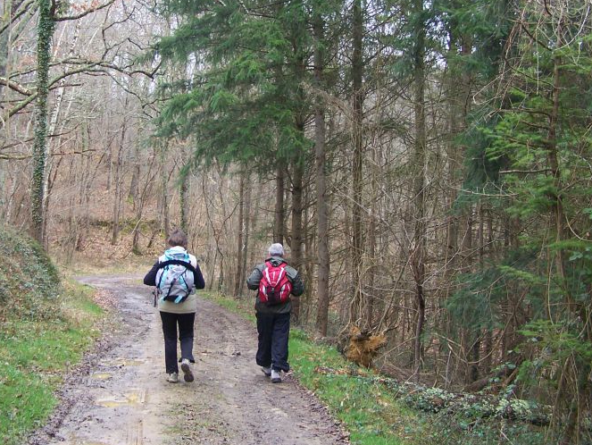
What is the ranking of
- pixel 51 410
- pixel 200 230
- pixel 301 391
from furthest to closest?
pixel 200 230 > pixel 301 391 > pixel 51 410

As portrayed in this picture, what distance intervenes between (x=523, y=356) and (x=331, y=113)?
24.4 feet

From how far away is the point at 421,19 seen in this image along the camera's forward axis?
11.8 meters

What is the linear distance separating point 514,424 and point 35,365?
20.5ft

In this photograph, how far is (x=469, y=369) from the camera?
13.4 metres

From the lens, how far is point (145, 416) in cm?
719

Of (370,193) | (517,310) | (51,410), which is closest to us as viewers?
(51,410)

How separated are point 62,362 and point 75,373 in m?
0.38

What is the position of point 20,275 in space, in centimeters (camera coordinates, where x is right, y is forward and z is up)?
(-564, 1268, -110)

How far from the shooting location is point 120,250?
40727mm

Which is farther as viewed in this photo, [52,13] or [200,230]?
[200,230]

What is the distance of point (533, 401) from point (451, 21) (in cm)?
714

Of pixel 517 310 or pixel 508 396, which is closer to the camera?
pixel 508 396

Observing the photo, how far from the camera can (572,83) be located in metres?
6.31

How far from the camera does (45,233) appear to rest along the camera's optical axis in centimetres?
3105

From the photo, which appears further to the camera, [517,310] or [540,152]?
[517,310]

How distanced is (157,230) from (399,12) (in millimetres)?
32746

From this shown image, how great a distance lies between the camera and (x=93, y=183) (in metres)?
41.2

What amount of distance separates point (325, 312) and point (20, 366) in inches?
327

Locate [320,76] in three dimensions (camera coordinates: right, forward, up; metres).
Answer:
(0.57, 15.21, 3.50)

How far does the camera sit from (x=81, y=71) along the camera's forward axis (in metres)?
16.6

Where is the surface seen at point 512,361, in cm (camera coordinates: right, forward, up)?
(376, 1180, -241)

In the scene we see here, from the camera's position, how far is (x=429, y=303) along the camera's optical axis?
15.9 metres
